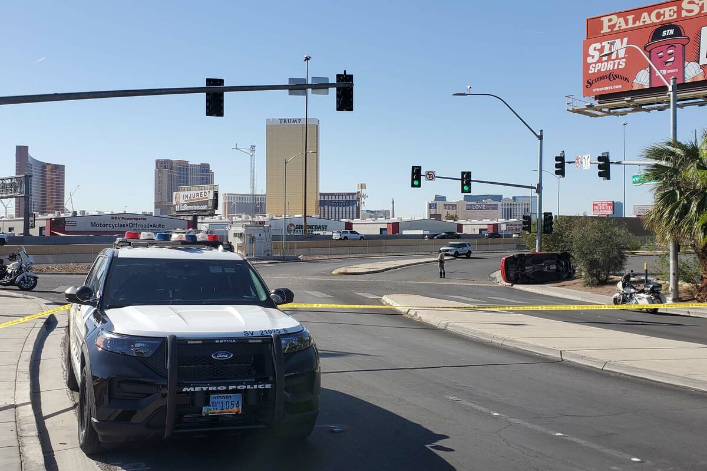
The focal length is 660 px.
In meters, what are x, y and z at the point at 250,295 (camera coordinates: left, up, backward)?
(1.15, -0.67, -7.30)

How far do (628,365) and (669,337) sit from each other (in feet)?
16.1

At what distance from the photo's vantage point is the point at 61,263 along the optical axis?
140 ft

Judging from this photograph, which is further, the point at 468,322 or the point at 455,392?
the point at 468,322

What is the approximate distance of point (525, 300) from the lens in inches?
1001

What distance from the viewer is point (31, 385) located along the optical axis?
8.59 m

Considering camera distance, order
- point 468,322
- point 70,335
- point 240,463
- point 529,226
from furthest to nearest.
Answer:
point 529,226
point 468,322
point 70,335
point 240,463

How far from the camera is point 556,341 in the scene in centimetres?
1270

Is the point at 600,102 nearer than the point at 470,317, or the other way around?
the point at 470,317

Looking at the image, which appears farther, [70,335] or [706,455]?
[70,335]

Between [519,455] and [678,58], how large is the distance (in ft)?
152

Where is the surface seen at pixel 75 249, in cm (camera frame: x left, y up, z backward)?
(1856, -94, -4378)

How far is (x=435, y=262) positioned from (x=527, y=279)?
60.6ft

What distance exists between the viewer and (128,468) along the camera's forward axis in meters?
5.57

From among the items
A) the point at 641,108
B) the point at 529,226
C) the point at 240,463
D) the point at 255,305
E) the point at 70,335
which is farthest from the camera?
the point at 641,108

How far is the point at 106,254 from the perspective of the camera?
7.71 metres

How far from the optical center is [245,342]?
18.2 feet

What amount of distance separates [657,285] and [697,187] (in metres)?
4.00

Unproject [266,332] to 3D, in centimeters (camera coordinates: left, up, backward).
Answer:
(75, -84, -566)

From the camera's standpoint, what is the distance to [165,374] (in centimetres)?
529

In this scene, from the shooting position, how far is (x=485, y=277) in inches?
1564

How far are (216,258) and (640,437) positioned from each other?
492cm

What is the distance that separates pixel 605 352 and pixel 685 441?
4.96 meters
